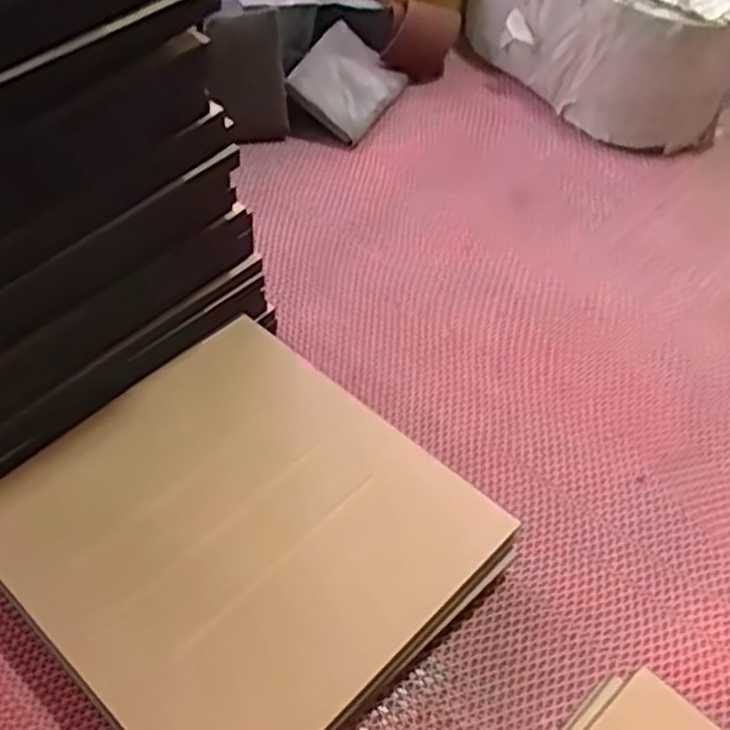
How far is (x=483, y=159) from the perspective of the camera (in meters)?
0.755

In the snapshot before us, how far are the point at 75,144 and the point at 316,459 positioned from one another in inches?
9.01

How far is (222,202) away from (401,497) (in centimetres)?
20.8

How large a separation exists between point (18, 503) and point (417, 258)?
0.380 meters

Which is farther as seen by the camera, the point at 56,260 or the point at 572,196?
the point at 572,196

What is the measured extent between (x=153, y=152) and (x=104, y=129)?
44mm

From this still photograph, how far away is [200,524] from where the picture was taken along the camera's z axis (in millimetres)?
428

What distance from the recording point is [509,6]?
79.9 cm

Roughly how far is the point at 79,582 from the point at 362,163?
462 millimetres

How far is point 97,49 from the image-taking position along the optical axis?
0.315m

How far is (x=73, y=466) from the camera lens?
1.447 ft

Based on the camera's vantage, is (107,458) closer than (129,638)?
No

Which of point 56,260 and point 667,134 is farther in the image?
point 667,134

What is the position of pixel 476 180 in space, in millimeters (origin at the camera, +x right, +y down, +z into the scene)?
(94, -163, 730)

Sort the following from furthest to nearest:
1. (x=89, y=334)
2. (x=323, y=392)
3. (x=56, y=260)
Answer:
1. (x=323, y=392)
2. (x=89, y=334)
3. (x=56, y=260)

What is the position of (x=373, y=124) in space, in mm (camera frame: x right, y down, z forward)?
(2, -227, 761)

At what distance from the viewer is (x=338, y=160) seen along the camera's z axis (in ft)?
2.295

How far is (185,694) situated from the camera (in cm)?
36.7

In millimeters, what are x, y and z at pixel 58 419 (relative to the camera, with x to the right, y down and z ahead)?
(-194, 34, 444)

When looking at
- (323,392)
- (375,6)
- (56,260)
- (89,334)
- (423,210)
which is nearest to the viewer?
(56,260)

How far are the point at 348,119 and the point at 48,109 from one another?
474 millimetres

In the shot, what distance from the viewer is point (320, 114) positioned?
75.4 centimetres

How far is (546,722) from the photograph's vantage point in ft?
1.391
